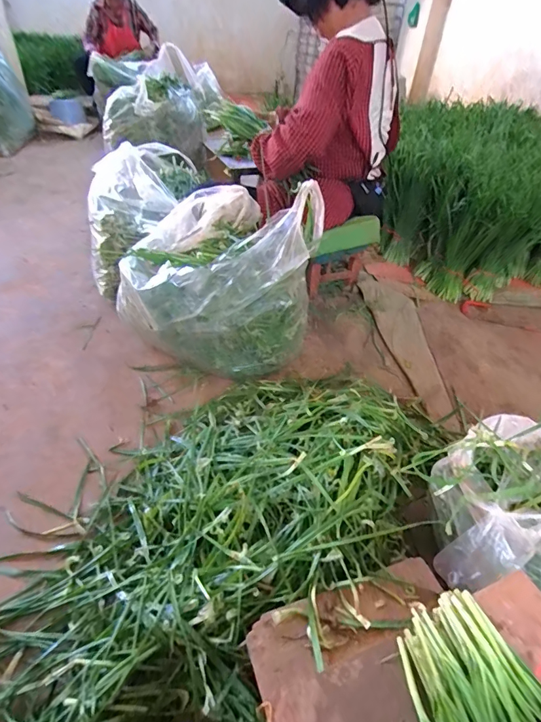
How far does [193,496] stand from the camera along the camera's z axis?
797 millimetres

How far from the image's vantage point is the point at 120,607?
0.71m

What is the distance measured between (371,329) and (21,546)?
1.04 meters

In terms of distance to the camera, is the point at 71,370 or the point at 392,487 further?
the point at 71,370

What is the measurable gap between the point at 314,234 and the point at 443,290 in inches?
29.57

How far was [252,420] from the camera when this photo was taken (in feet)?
3.07

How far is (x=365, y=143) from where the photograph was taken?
1.19 m

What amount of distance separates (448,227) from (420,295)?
257mm

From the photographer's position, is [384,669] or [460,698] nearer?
[460,698]

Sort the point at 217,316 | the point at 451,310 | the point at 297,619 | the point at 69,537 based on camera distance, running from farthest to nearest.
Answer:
the point at 451,310 > the point at 217,316 > the point at 69,537 > the point at 297,619

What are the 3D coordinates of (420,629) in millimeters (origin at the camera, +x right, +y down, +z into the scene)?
(166, 295, 463)

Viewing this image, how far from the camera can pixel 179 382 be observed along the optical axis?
3.901ft

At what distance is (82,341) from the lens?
50.87 inches

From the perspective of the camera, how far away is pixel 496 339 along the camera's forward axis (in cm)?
140.1

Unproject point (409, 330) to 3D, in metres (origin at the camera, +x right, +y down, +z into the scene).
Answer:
(0.420, -0.092, 1.269)

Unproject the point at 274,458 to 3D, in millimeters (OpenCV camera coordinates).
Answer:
(8, 191, 819)

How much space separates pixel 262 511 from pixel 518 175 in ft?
4.30

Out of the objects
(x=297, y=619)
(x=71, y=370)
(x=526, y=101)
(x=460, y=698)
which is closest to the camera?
(x=460, y=698)

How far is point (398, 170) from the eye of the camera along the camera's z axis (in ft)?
5.11

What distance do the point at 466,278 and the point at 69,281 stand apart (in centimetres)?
147.8

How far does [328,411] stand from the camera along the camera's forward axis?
2.964 feet

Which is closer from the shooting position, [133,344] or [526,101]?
[133,344]

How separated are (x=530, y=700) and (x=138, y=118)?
2031mm
